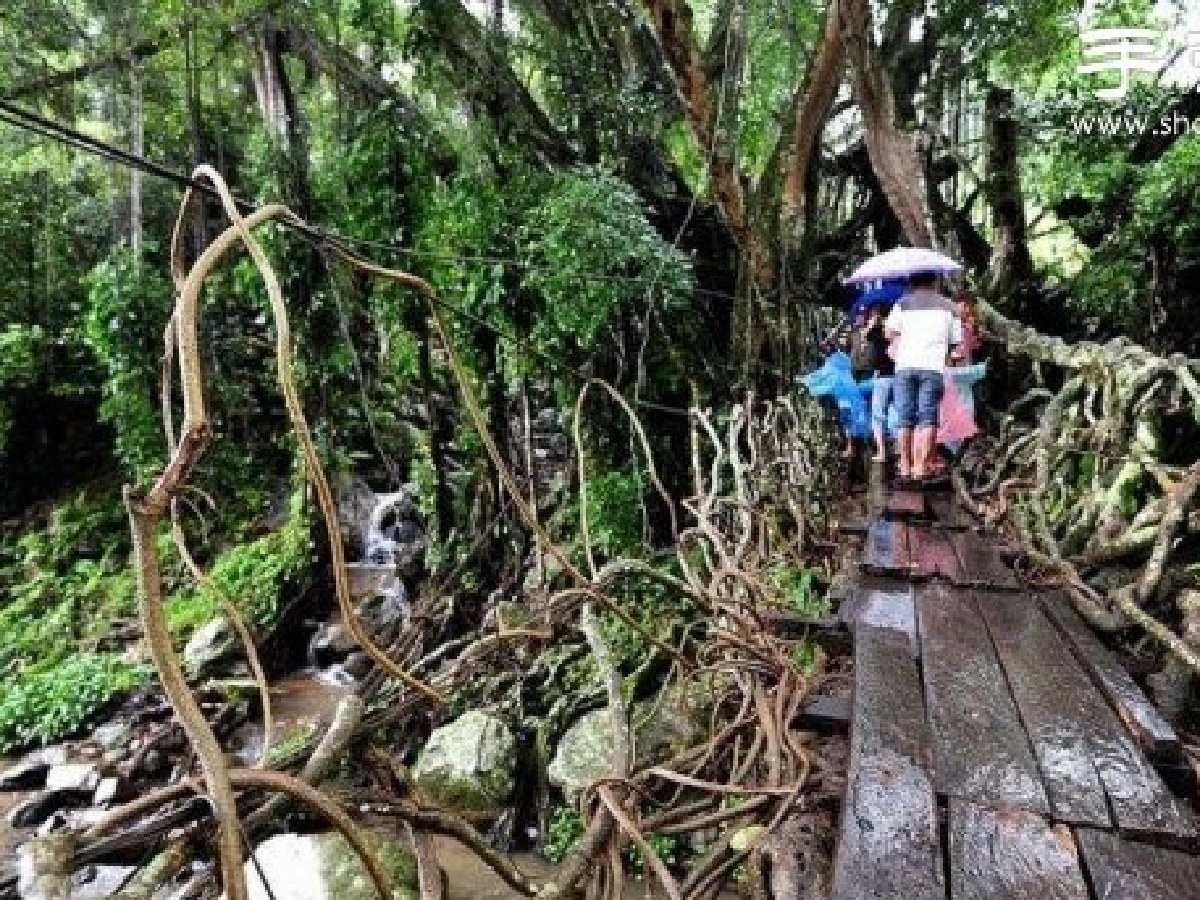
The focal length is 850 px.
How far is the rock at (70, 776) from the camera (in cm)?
551.8
